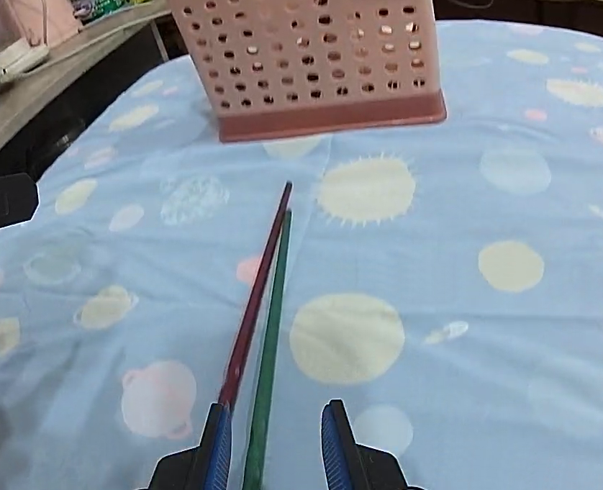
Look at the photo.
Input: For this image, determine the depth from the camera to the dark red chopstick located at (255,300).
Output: From the viewpoint of this photo, the dark red chopstick located at (255,300) is 0.231 m away.
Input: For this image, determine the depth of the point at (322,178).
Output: From the viewpoint of this photo, the point at (322,178) is 0.294 m away.
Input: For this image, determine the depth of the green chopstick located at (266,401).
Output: From the viewpoint of this photo, the green chopstick located at (266,401) is 0.186 m away.
